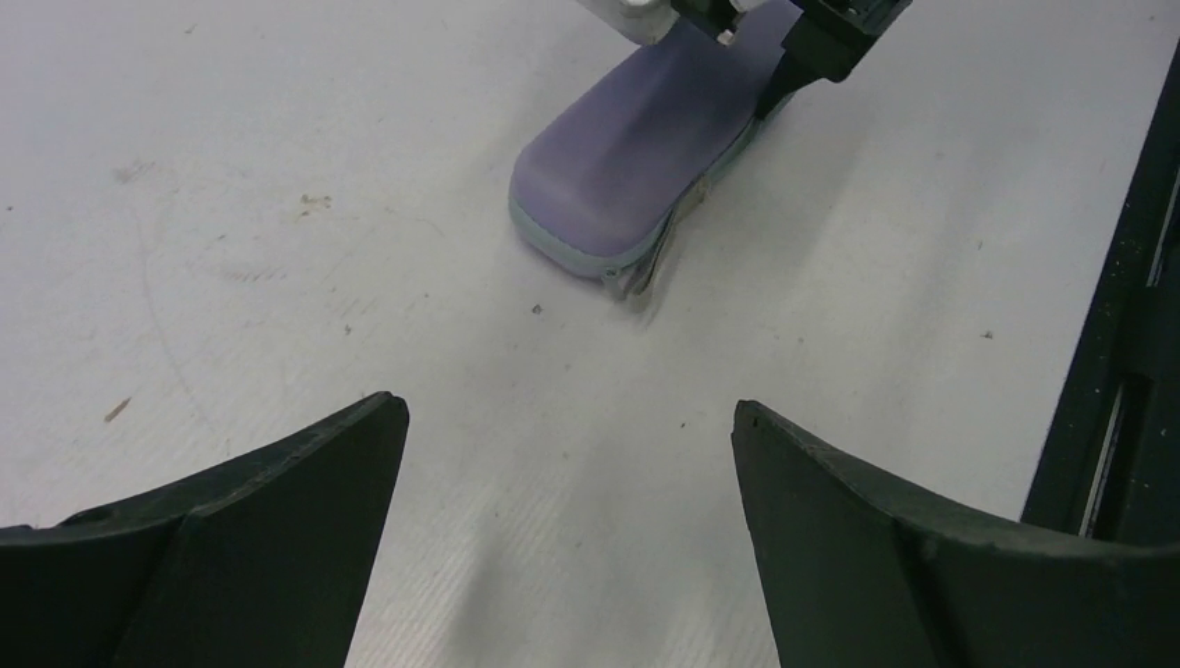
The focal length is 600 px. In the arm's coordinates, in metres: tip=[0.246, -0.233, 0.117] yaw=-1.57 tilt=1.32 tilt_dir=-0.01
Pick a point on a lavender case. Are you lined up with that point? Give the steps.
Lavender case: at (625, 163)
Spot straight below the gripper: (564, 493)
Gap right in the picture ≈ 0.023 m
Gap up in the picture ≈ 0.137 m
Picture right, in the arm's axes = (cos(yaw), sin(yaw)) = (cos(-1.57), sin(-1.57)) = (0.001, -1.000)
Picture up, in the arm's axes = (-sin(yaw), cos(yaw)) = (1.000, 0.001)
Move = gap right · picture right + gap up · picture up = 0.023 · (0.001, -1.000) + 0.137 · (1.000, 0.001) = (0.137, -0.023) m
Target = tip + move = (0.246, -0.233) + (0.137, -0.023) = (0.383, -0.256) m
Distance to move = √(0.137² + (-0.023)²) = 0.139 m
Lined up (within 0.02 m)? 0.139 ≥ 0.02, so no
